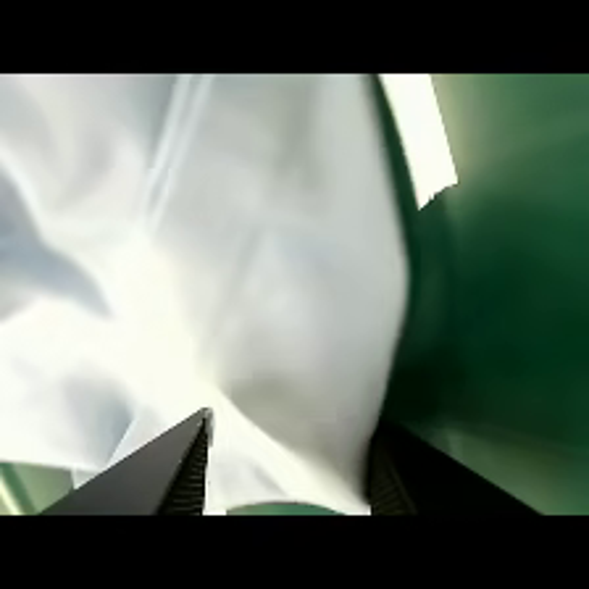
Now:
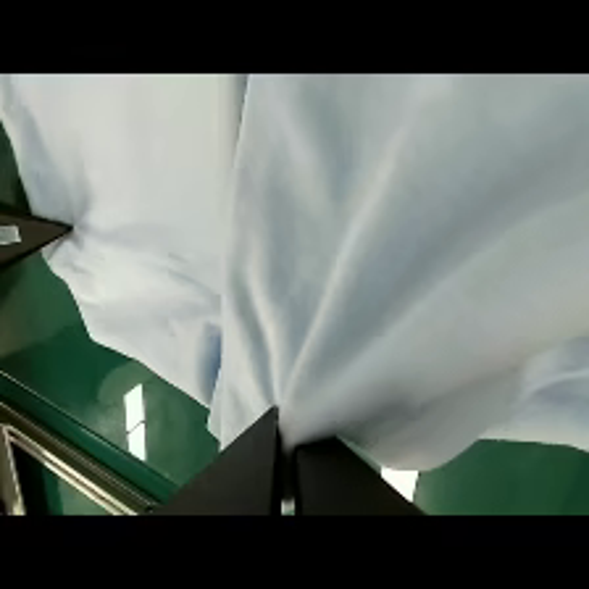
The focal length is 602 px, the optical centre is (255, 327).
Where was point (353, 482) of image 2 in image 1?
on the gripper
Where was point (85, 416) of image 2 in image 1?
out of view
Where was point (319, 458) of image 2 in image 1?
on the gripper
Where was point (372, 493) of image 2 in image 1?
on the gripper
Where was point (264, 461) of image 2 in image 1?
on the gripper
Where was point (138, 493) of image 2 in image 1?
out of view
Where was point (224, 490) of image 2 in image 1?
on the gripper
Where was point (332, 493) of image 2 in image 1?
on the gripper
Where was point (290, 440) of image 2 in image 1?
on the gripper
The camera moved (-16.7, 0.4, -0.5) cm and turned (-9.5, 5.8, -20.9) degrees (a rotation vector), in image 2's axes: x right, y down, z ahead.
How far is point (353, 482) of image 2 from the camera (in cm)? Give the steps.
Match in image 1: it moves with the camera, so can't triangulate
Depth ≈ 11.6 cm
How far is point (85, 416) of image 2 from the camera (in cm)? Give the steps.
Match in image 1: out of view, so can't triangulate
Depth ≈ 50.0 cm
